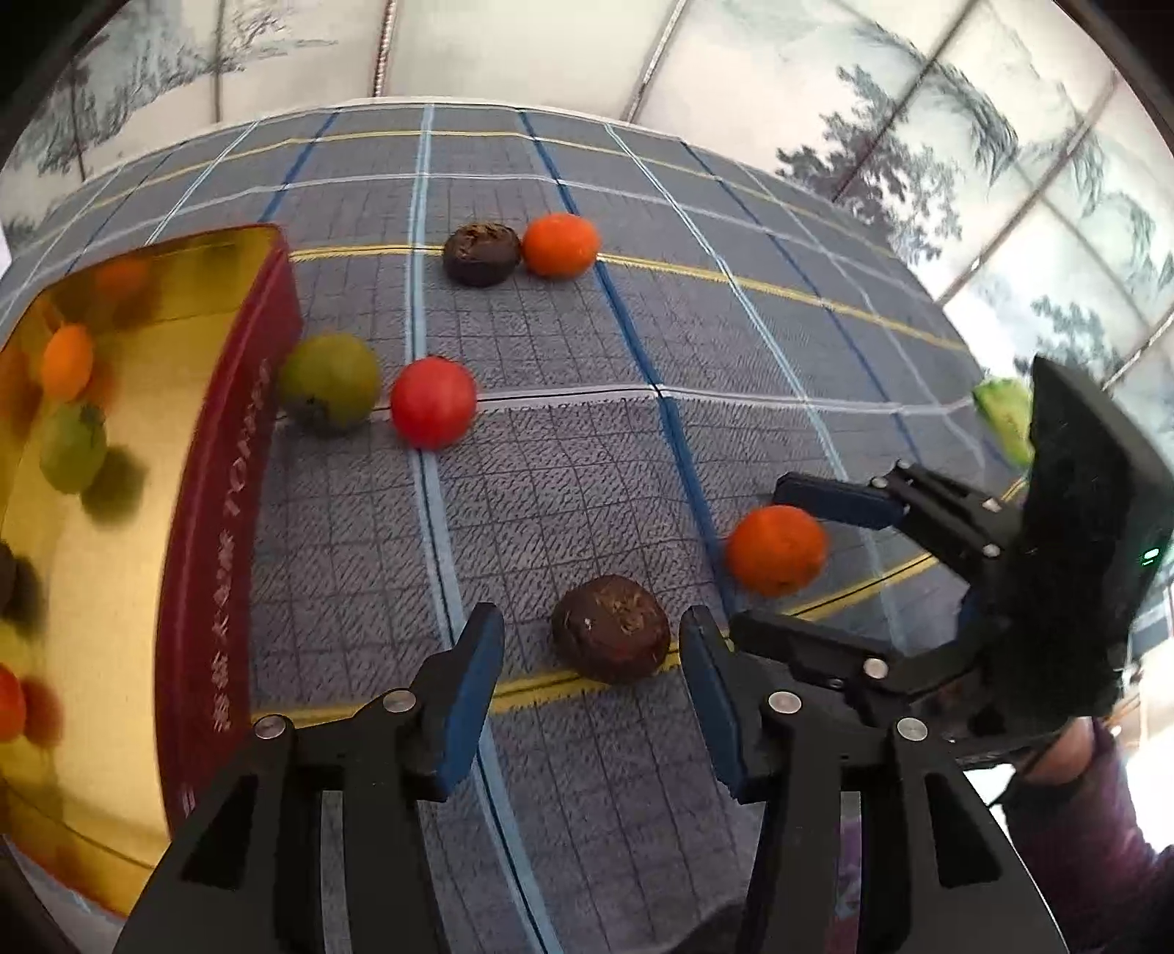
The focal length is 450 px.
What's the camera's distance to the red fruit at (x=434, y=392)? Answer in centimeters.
Roughly 13.9 cm from the viewpoint.
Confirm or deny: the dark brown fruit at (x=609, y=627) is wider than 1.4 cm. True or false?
true
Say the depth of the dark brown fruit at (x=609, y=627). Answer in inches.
Roughly 4.8 in.
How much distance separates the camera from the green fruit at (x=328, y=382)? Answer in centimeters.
I'd say 12.6 cm.
